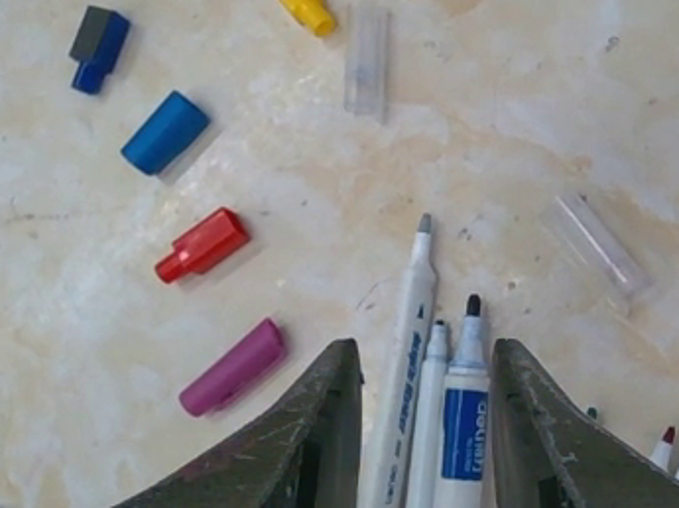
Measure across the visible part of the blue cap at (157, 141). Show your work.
Physical size ~ 3.1 cm
Edge pixels: (134, 165), (194, 106)
Apparent size = sqrt((194 - 134)**2 + (165 - 106)**2) = 84 px
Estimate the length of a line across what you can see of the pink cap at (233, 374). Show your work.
Physical size ~ 4.2 cm
Edge pixels: (190, 412), (280, 333)
Apparent size = sqrt((280 - 190)**2 + (412 - 333)**2) = 120 px
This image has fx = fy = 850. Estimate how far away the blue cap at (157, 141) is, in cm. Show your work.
Distance from the camera = focal length * physical size / apparent size = 850 * 3.1 / 84 = 31.4 cm
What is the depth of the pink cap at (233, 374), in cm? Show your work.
Distance from the camera = focal length * physical size / apparent size = 850 * 4.2 / 120 = 29.8 cm
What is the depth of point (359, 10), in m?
0.311
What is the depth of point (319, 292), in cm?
30.0
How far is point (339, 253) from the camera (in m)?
0.302
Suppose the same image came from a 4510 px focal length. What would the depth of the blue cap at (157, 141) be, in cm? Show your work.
Distance from the camera = focal length * physical size / apparent size = 4510 * 3.1 / 84 = 166.4 cm
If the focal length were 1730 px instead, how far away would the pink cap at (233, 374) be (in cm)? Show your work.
Distance from the camera = focal length * physical size / apparent size = 1730 * 4.2 / 120 = 60.5 cm
